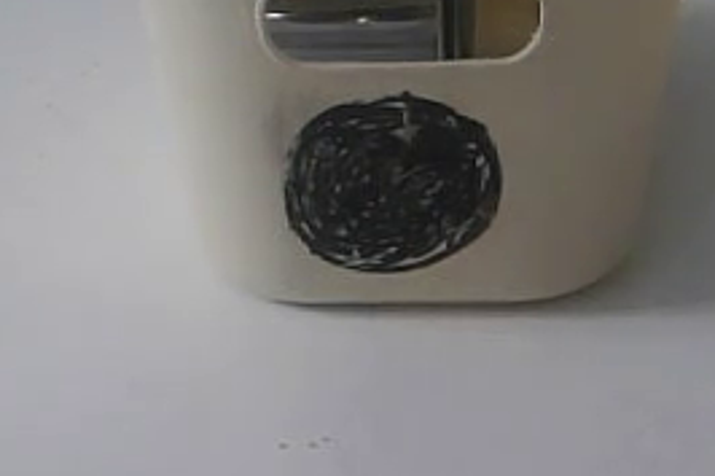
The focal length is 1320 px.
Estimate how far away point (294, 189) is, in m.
0.411
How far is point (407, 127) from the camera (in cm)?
39.3
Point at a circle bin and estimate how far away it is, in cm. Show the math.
Position in the image: (477, 176)
Edges: (151, 34), (673, 34)
Size in pixels = 673 - 151 = 522 px
Actual size ≈ 15.6 cm
Distance = focal length * actual size / size in pixels = 1320 * 15.6 / 522 = 39.4 cm
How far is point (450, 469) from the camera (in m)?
0.376
